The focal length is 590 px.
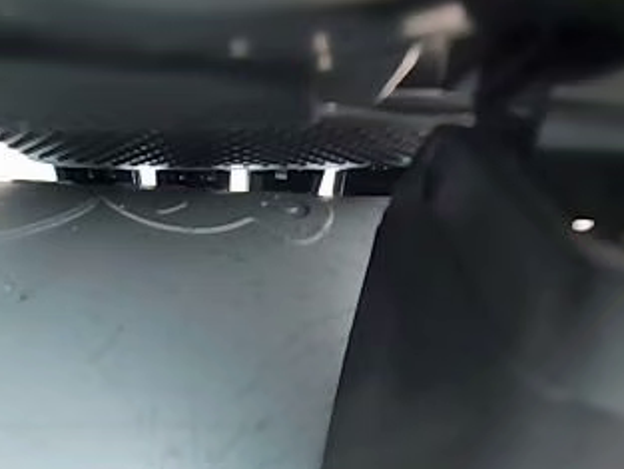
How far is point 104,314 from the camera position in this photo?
0.08m

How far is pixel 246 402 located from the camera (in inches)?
3.01

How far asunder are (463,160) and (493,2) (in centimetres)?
1.2

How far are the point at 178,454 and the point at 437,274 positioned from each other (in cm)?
4.3

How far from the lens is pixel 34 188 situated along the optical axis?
0.287ft

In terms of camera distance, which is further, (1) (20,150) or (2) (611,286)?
(1) (20,150)

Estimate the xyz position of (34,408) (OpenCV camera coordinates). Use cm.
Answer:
(-3.6, 2.2, 7.1)

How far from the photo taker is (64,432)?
0.07 m

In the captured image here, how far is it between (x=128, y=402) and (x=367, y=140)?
46 millimetres

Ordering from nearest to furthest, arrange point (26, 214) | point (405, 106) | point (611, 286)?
point (611, 286)
point (405, 106)
point (26, 214)

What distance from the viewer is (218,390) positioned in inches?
3.00

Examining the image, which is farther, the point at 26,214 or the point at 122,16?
the point at 26,214

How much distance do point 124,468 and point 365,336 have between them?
0.04 metres

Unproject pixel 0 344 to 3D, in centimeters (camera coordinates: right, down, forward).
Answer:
(-4.2, 1.4, 7.3)

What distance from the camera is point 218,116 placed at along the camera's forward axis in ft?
0.21

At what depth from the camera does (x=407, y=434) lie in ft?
0.19

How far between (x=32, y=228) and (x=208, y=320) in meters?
0.03

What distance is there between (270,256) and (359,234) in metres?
0.01

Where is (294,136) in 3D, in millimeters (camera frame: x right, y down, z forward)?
(-3, -12, 80)

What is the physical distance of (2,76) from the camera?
5.5 cm

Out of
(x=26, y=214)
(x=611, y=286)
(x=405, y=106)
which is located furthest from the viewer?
(x=26, y=214)

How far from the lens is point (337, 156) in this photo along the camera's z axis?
9.1cm

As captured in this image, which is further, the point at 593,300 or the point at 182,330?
the point at 182,330
